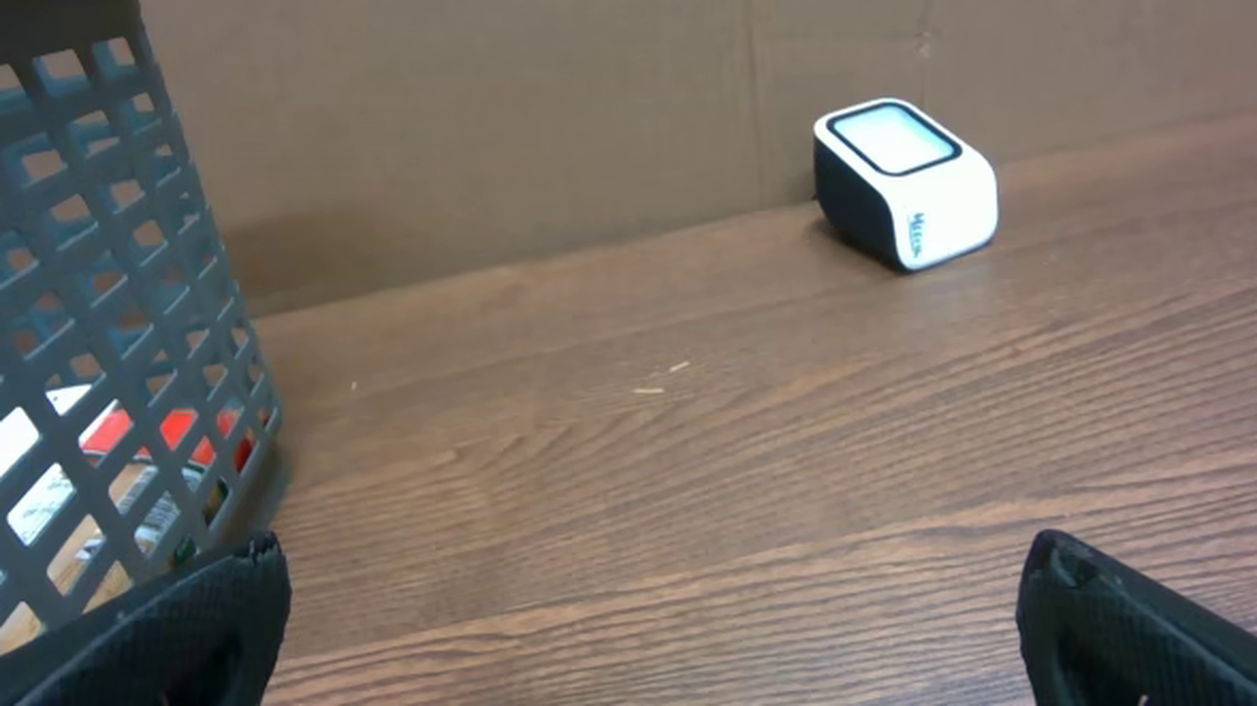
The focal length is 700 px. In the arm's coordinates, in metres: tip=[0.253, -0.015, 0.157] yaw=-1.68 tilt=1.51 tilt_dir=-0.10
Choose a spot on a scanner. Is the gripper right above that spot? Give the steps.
Scanner: pixel (910, 182)
Going straight down, the gripper lands: below the picture
Error right in the picture ≈ 0.167 m
Error up in the picture ≈ 0.392 m
Picture right, in the arm's axes = (cos(yaw), sin(yaw)) = (cos(-1.68), sin(-1.68)) = (-0.109, -0.994)
Picture up, in the arm's axes = (-sin(yaw), cos(yaw)) = (0.994, -0.109)
Move = error right * picture right + error up * picture up = 0.167 * (-0.109, -0.994) + 0.392 * (0.994, -0.109) = (0.371, -0.209) m
New position = tip + move = (0.253, -0.015) + (0.371, -0.209) = (0.624, -0.224) m
Distance to move = sqrt(0.371^2 + (-0.209)^2) = 0.426 m
Lined up (within 0.02 m)? 0.426 >= 0.02, so no
